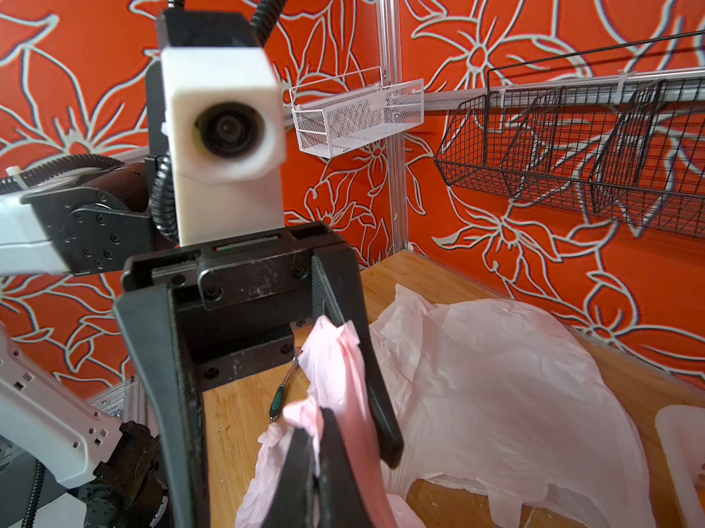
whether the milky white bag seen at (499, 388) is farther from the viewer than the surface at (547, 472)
yes

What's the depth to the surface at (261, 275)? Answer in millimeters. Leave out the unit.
134

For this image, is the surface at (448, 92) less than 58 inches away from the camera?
yes

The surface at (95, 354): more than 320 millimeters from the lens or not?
yes

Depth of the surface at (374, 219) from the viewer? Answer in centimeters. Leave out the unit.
91

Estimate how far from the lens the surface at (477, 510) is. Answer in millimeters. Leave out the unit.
399

